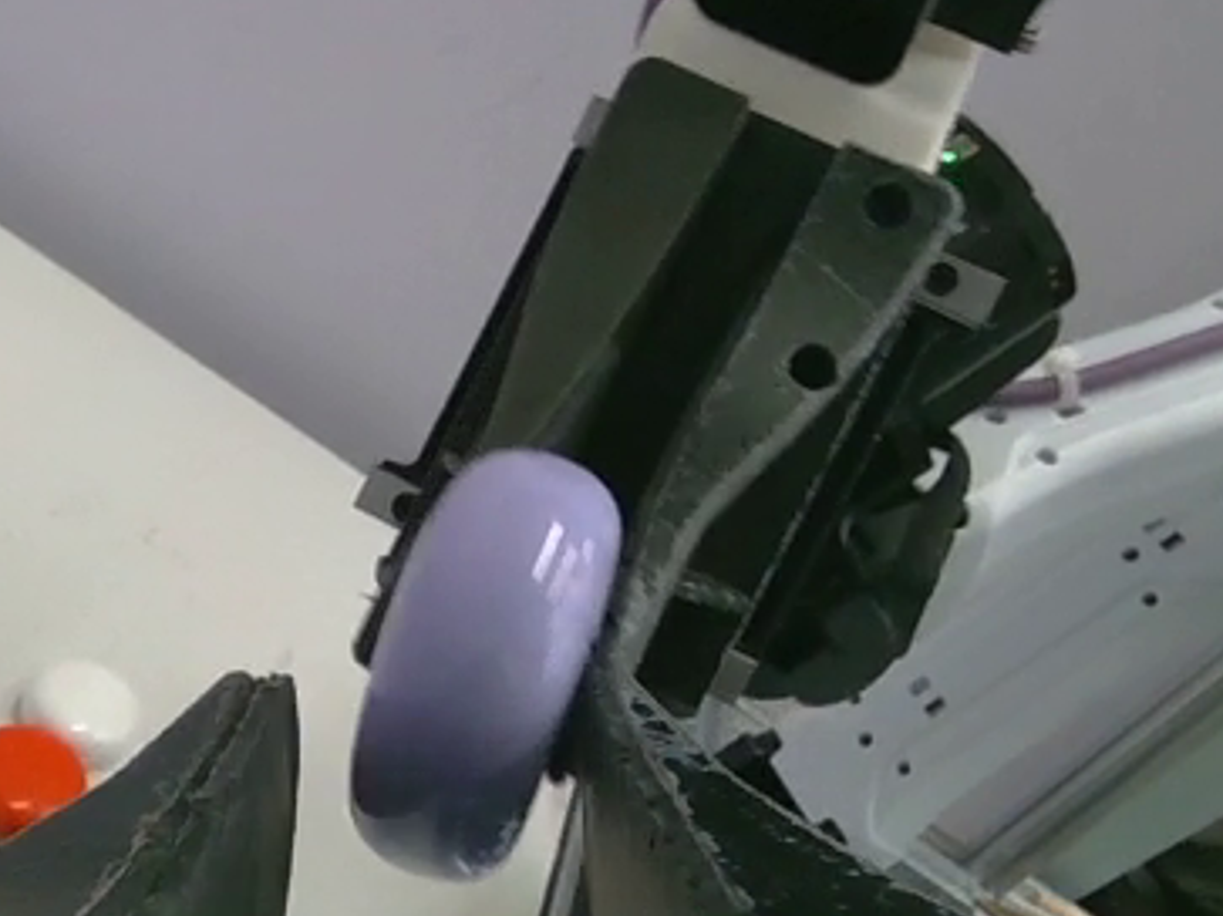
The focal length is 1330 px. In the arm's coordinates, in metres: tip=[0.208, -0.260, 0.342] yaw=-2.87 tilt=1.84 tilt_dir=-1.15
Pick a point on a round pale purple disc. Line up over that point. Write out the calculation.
Round pale purple disc: at (503, 594)
Going straight down, the gripper lands at: (433, 701)
Offset right in the image ≈ -0.003 m
Offset up in the image ≈ -0.008 m (as if seen from straight overhead; perspective puts the point's pixel above the landing spot)
Image right, in the arm's axes = (cos(yaw), sin(yaw)) = (cos(-2.87), sin(-2.87)) = (-0.963, -0.268)
Image up, in the arm's axes = (-sin(yaw), cos(yaw)) = (0.268, -0.963)
Move = offset right * image right + offset up * image up = -0.003 * (-0.963, -0.268) + (-0.008) * (0.268, -0.963) = (0.001, 0.009) m
Target = tip + move = (0.208, -0.260) + (0.001, 0.009) = (0.209, -0.251) m
Distance to move = sqrt(0.001^2 + 0.009^2) = 0.009 m
Lined up before moving (within 0.02 m)? 0.009 < 0.02, so yes
